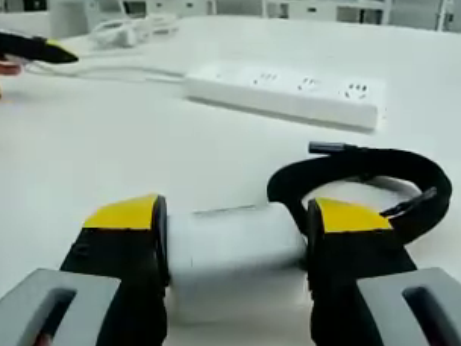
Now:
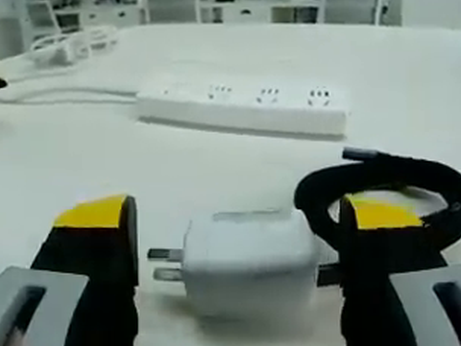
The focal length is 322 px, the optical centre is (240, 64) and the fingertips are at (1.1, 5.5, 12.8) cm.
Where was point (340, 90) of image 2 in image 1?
[378, 86]
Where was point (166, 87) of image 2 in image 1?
[216, 71]
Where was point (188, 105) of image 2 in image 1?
[233, 88]
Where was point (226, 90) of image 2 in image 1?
[271, 77]
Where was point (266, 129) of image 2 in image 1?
[302, 116]
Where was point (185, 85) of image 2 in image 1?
[233, 71]
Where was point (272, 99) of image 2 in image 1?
[311, 89]
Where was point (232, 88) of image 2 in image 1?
[277, 76]
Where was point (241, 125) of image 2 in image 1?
[280, 110]
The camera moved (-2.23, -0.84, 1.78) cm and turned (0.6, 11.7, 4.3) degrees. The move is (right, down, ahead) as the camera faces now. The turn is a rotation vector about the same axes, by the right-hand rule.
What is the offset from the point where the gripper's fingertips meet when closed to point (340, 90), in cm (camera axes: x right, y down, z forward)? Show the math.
In image 1: (378, 86)
Lens distortion: too large to triangulate
Depth ≈ 28.8 cm
Right of the camera ≈ 9.3 cm
Down from the camera ≈ 2.4 cm
From the fingertips = (right, down, depth) − fingertips = (9.3, 2.4, 28.8) − (1.1, 5.5, 12.8) = (8.2, -3.1, 16.0) cm
If I closed now, would that point be between the fingertips? no
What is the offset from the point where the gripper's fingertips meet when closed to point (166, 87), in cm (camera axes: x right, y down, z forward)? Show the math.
In image 1: (216, 71)
Lens distortion: small
Without the rotation = (216, 71) rotated by (-0.6, -11.7, -4.3) degrees = (149, 79)
Disparity in x = 149 − 166 = -17 px
Pixels from centre = 149 − 240 = -91 px
Depth = (focal length × move right − pixels from centre × move ahead) / disparity = (322 × (-2.23) − (-91) × 1.78) / (-17) = (-718.06 − (-161.98)) / (-17) = -556.08 / (-17) = 32.7 cm
Right of the camera ≈ -7.7 cm
Down from the camera ≈ 2.3 cm
From the fingertips = (right, down, depth) − fingertips = (-7.7, 2.3, 32.7) − (1.1, 5.5, 12.8) = (-8.8, -3.2, 19.9) cm
If I closed now, would that point be between the fingertips? no
